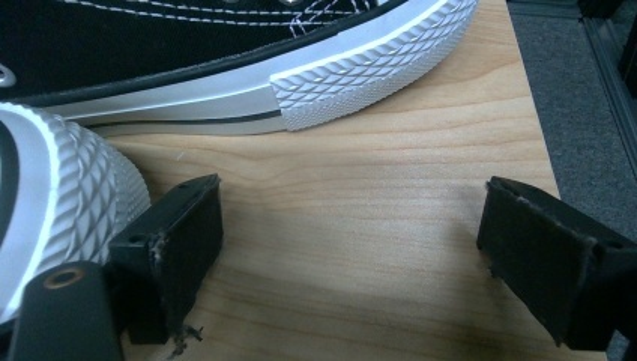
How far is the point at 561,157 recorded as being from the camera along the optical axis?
2.535ft

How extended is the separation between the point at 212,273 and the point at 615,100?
112.9 cm

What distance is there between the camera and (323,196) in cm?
10.8

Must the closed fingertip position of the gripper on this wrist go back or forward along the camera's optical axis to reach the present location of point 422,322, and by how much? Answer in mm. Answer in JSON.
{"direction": "back", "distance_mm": 23}

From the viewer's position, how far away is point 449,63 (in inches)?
5.33

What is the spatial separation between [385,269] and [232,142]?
0.068 m

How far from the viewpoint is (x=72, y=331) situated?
0.138 ft

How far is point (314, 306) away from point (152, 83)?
3.04 inches

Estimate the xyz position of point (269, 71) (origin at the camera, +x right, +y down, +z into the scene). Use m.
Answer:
(-0.014, -0.031, 0.094)

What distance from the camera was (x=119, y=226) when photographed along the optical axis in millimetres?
75

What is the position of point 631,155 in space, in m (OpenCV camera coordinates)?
(0.739, -0.057, 0.764)

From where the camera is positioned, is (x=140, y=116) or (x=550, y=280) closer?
(x=550, y=280)

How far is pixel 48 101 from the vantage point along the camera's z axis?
89 mm

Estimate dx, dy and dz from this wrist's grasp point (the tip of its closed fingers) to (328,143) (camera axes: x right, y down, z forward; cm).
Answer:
(-0.5, -2.0, 0.5)

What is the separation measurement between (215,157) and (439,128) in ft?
0.268

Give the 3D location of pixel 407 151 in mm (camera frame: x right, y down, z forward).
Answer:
(32, -10, 116)

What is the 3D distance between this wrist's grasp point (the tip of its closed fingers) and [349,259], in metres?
0.023

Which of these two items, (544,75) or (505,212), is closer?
(505,212)

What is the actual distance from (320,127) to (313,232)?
0.133 ft

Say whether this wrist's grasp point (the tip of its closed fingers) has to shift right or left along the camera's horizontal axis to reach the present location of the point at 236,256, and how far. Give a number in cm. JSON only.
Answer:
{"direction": "left", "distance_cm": 3.3}

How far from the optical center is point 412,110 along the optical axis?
124 millimetres

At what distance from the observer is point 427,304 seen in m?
0.092

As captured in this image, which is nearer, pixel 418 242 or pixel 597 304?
pixel 597 304

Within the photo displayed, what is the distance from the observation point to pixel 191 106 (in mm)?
100

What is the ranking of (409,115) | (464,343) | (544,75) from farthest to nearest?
(544,75)
(409,115)
(464,343)

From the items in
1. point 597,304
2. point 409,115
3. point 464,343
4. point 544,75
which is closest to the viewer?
point 597,304

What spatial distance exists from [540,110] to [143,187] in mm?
993
